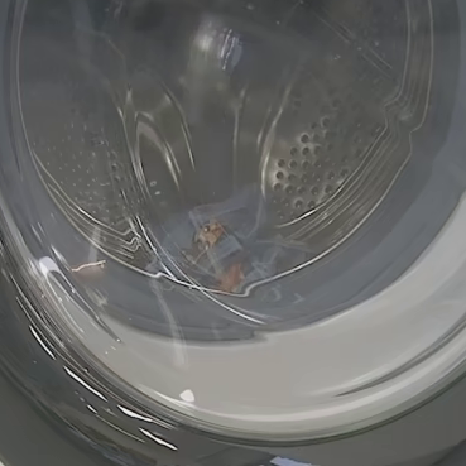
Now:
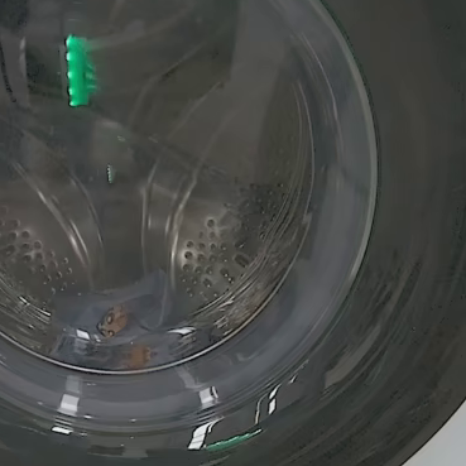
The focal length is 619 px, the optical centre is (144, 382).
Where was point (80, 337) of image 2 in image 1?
[172, 258]
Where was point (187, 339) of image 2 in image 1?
[283, 249]
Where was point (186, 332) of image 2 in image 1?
[281, 242]
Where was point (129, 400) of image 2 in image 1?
[225, 317]
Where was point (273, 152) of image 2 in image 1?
[382, 57]
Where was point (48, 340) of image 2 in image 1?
[148, 258]
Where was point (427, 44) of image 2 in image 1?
out of view
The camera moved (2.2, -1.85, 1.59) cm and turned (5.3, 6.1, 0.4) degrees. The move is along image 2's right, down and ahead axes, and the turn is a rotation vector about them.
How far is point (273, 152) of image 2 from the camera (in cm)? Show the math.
In image 1: (382, 57)
Lens distortion: too large to triangulate
Estimated depth ≈ 37.3 cm
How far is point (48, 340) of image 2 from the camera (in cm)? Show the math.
In image 1: (148, 258)
Lens distortion: small
With the camera's turn undone = (148, 258) rotated by (-5.3, -6.1, -0.4) degrees = (82, 316)
Disparity in x = 82 − 48 = 34 px
Pixels from centre = 82 − 144 = -62 px
Depth = (focal length × move right − pixels from centre × move ahead) / disparity = (619 × 2.2 − (-62) × 1.59) / 34 = (1361.8 − (-98.58)) / 34 = 1460.38 / 34 = 43.0 cm
